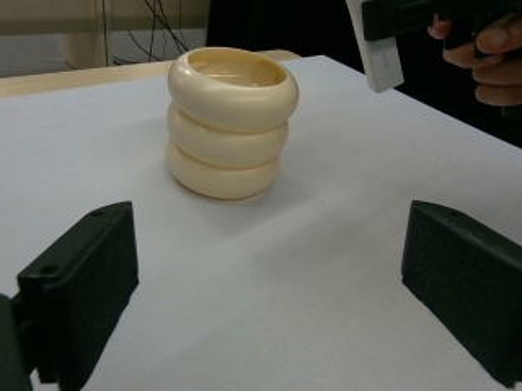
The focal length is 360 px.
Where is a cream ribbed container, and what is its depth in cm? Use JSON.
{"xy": [232, 87], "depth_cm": 25.0}
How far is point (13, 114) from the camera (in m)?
0.350
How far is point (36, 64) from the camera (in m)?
1.558
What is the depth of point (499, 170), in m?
0.443
